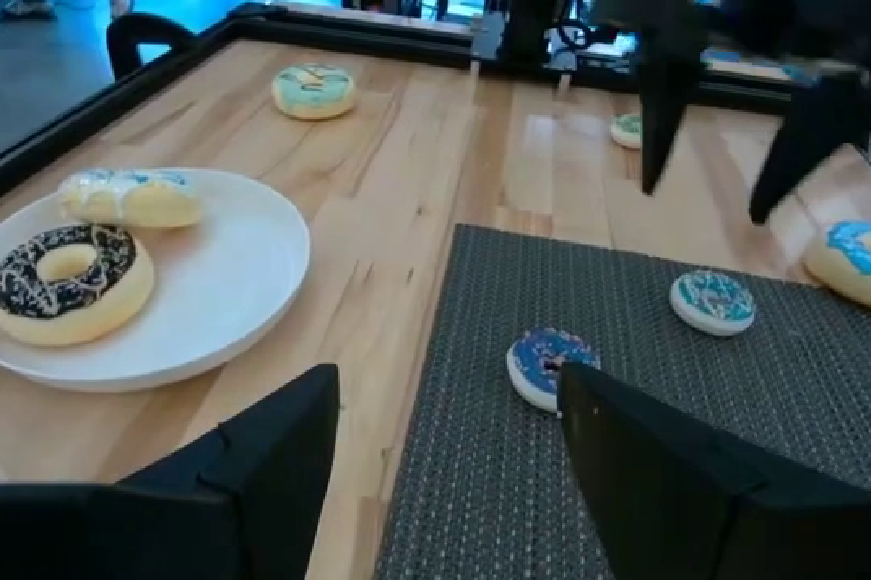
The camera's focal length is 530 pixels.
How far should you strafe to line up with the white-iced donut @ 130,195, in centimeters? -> left 16.8 centimeters
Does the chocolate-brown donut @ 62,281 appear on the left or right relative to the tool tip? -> left
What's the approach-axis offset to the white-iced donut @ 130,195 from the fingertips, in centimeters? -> 20.6 centimeters
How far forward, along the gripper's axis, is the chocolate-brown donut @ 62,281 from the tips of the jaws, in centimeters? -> 16.3 centimeters
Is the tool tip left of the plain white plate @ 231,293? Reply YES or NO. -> NO
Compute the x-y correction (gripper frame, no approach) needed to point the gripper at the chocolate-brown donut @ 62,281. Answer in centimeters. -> left 19.0 centimeters / down 2.9 centimeters
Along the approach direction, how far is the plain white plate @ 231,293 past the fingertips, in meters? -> 0.203 meters
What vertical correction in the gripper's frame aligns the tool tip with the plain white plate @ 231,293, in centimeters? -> down 5.0 centimeters
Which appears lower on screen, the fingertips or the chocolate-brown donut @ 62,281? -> the fingertips
